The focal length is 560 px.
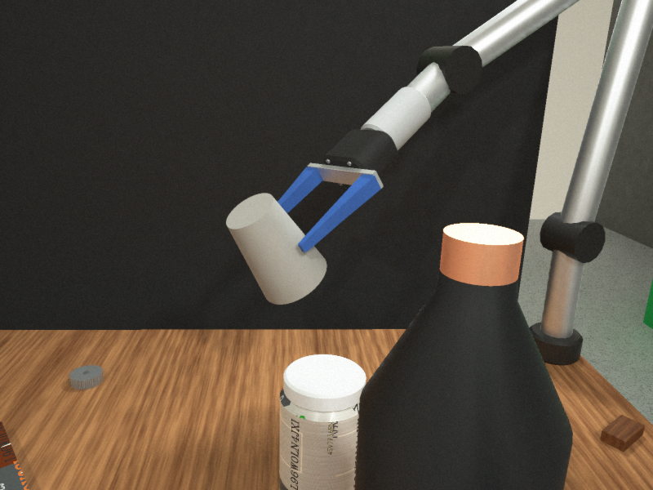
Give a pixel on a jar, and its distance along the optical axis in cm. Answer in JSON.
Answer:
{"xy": [319, 423], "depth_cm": 40.8}

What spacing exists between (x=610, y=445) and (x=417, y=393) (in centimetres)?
48.8

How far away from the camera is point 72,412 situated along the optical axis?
0.615 meters

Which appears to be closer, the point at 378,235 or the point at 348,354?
the point at 348,354

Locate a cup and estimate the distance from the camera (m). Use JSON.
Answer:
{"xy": [275, 250], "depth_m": 0.517}

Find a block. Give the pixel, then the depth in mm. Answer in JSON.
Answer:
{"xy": [622, 433], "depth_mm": 587}

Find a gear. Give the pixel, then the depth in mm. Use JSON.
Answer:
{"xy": [86, 377], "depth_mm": 662}

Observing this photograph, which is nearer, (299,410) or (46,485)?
(299,410)

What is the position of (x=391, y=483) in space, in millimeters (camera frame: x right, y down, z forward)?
(25, 92, 214)

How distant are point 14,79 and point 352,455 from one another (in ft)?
2.552

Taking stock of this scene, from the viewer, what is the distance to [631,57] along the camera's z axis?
0.658 meters

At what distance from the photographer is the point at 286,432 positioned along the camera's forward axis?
42.7 centimetres

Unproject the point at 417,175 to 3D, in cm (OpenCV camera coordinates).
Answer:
(15.4, -11.8, 94.0)

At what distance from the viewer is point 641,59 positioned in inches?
26.08

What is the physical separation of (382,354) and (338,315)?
0.250 meters

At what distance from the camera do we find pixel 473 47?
0.645 m

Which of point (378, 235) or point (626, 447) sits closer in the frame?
point (626, 447)

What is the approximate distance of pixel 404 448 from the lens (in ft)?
0.680

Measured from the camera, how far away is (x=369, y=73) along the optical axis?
88.6 centimetres

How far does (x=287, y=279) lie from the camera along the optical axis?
0.532 metres

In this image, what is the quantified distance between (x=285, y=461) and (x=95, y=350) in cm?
42.1
